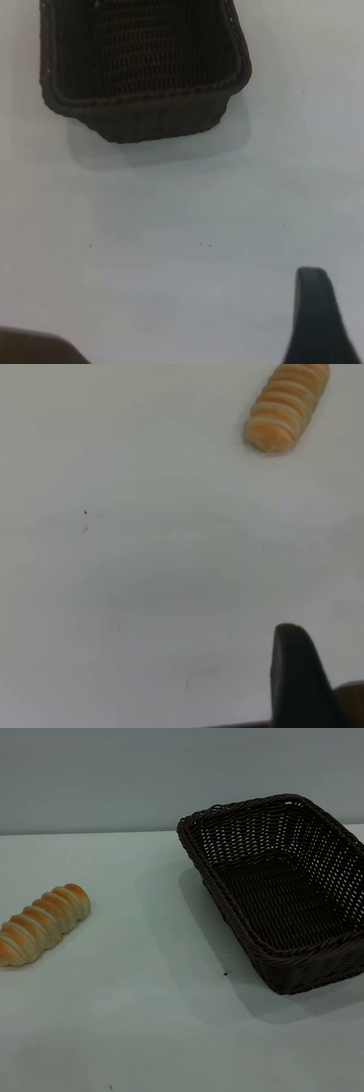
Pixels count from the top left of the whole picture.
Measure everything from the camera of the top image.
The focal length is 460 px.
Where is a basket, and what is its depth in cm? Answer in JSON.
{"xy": [148, 72], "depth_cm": 56.9}
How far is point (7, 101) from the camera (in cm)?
54.4
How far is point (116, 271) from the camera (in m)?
0.445
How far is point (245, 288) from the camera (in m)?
0.441
